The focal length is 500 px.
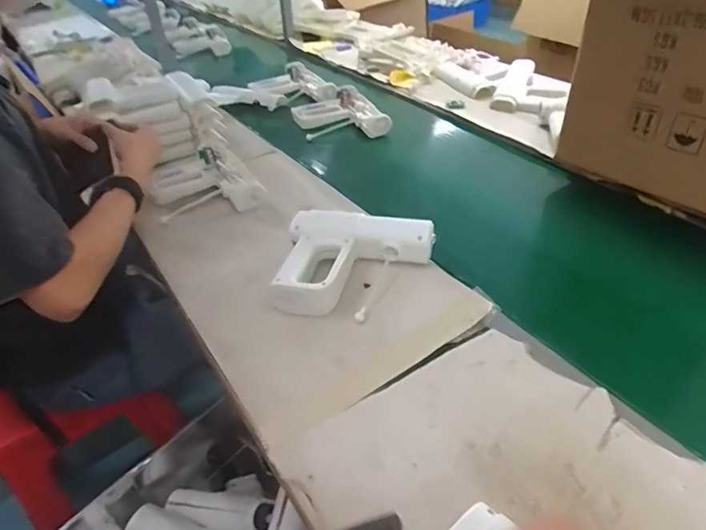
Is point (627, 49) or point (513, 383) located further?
point (627, 49)

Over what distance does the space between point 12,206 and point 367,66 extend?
1.117m

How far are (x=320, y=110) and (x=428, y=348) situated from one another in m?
0.808

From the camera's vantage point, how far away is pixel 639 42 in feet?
2.414

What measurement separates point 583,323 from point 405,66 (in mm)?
847

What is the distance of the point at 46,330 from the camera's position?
73.6 centimetres

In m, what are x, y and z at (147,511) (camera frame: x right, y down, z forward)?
(-0.354, 0.424, 0.868)

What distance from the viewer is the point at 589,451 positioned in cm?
50.1

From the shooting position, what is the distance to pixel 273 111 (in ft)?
4.487

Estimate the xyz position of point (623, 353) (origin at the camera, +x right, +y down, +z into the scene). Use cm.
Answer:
(62.3, 20.4, 116.4)

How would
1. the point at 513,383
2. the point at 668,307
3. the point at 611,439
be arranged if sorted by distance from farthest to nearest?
the point at 668,307, the point at 513,383, the point at 611,439

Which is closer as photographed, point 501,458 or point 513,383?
point 501,458

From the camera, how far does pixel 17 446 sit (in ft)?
2.902

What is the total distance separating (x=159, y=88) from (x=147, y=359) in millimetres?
618

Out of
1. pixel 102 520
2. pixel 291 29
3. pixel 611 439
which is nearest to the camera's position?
pixel 611 439

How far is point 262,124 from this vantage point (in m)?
1.376

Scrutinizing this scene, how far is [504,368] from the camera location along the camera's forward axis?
0.601m

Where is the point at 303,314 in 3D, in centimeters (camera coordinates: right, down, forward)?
(-6.8, 6.8, 70.1)

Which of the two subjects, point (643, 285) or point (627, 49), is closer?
point (627, 49)

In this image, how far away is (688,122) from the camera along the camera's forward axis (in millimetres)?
714

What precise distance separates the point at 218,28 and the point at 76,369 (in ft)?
5.910

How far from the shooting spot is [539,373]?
1.926 feet

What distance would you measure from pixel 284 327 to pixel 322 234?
0.506 ft
